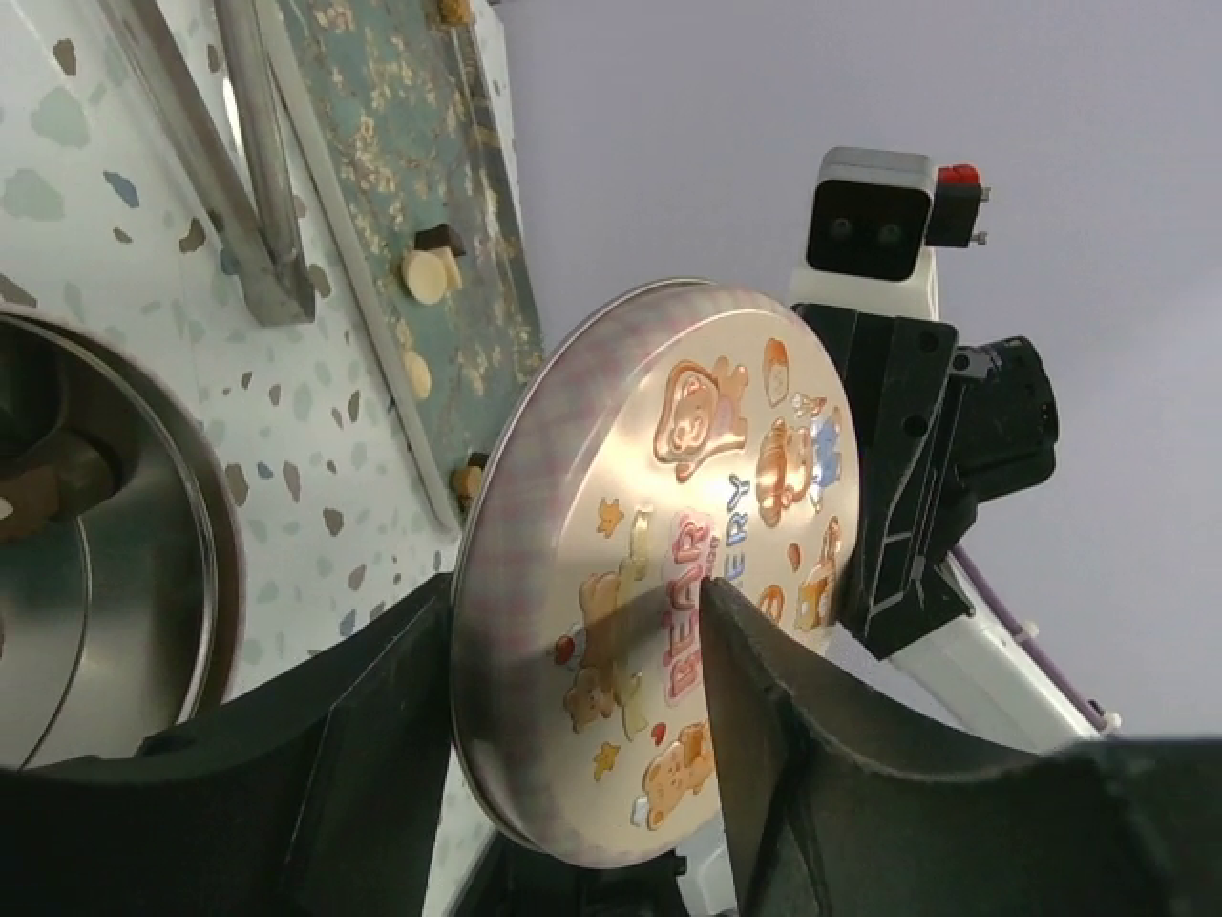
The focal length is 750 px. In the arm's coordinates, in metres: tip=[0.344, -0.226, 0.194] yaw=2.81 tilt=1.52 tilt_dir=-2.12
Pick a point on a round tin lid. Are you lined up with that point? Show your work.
Round tin lid: pixel (676, 449)
Spot straight below the gripper: (582, 587)
Error right in the image ≈ -0.017 m (measured parallel to the ground, though from here the point appears right of the landing spot)
Error up in the image ≈ 0.019 m
Image right, in the arm's axes = (cos(yaw), sin(yaw)) = (cos(2.81), sin(2.81)) = (-0.946, 0.326)
Image up, in the arm's axes = (-sin(yaw), cos(yaw)) = (-0.326, -0.946)
Move = error right · image right + error up · image up = -0.017 · (-0.946, 0.326) + 0.019 · (-0.326, -0.946) = (0.010, -0.024) m
Goal = tip + move = (0.344, -0.226) + (0.010, -0.024) = (0.354, -0.250) m
Length of the move = √(0.010² + (-0.024)²) = 0.026 m
Lined up (within 0.02 m)? 0.026 ≥ 0.02, so no
